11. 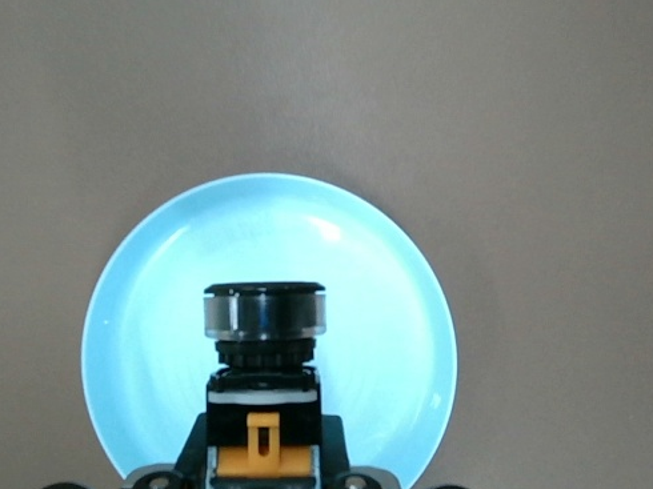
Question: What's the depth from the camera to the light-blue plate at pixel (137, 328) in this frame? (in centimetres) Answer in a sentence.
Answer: From where the picture was taken, the light-blue plate at pixel (137, 328) is about 26.3 centimeters away.

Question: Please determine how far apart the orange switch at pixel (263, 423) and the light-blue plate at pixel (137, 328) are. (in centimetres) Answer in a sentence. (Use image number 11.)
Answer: A string stretched from the orange switch at pixel (263, 423) to the light-blue plate at pixel (137, 328) would measure 15.7 centimeters.

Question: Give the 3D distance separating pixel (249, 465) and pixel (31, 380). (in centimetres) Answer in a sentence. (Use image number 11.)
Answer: The straight-line distance between pixel (249, 465) and pixel (31, 380) is 19.5 centimeters.

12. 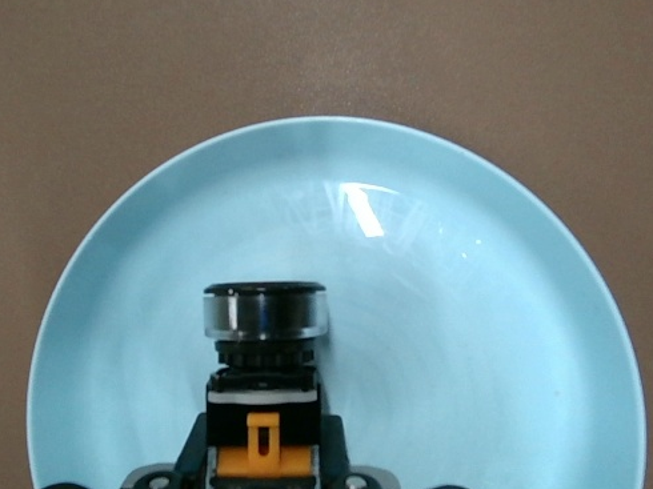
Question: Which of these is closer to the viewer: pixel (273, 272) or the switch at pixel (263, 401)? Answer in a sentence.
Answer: Comparing pixel (273, 272) with the switch at pixel (263, 401), the nearer to the camera is the switch at pixel (263, 401).

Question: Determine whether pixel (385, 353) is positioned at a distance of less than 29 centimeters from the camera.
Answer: yes

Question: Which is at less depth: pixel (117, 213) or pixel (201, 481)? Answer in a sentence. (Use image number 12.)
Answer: Of pixel (117, 213) and pixel (201, 481), the camera is closer to pixel (201, 481).

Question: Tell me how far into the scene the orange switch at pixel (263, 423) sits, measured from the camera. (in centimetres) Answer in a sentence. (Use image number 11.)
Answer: The picture puts the orange switch at pixel (263, 423) at a depth of 12.9 centimeters.

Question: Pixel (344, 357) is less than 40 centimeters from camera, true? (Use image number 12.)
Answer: yes

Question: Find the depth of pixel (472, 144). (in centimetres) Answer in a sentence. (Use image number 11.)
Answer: From the lens, pixel (472, 144) is about 27.2 centimeters away.

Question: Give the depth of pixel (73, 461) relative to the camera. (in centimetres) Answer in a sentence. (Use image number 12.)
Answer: The camera depth at pixel (73, 461) is 16.3 centimeters.

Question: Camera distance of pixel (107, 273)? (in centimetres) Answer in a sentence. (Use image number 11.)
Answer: From where the picture was taken, pixel (107, 273) is about 25.0 centimeters away.

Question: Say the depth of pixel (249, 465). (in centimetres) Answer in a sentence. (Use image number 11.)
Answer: The camera depth at pixel (249, 465) is 12.9 centimeters.

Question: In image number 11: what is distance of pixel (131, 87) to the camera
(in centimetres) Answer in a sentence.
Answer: Pixel (131, 87) sits 27.2 centimeters from the camera.

